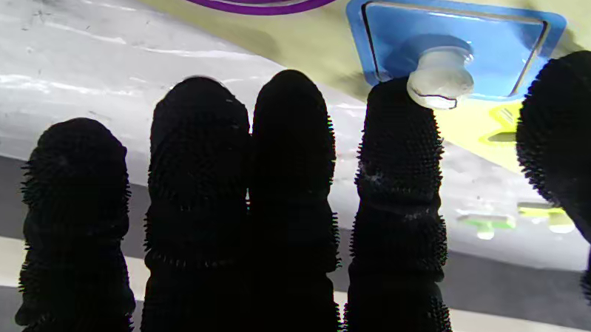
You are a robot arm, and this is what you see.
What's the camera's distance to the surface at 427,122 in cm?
Approximately 10.3 cm.
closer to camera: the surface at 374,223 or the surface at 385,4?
The surface at 385,4.
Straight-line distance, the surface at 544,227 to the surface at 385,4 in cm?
Approximately 33.9 cm.
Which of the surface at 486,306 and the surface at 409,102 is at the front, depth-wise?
The surface at 409,102.
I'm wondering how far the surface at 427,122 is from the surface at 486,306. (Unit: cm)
Approximately 71.8 cm.
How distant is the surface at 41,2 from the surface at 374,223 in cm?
Approximately 10.2 cm.
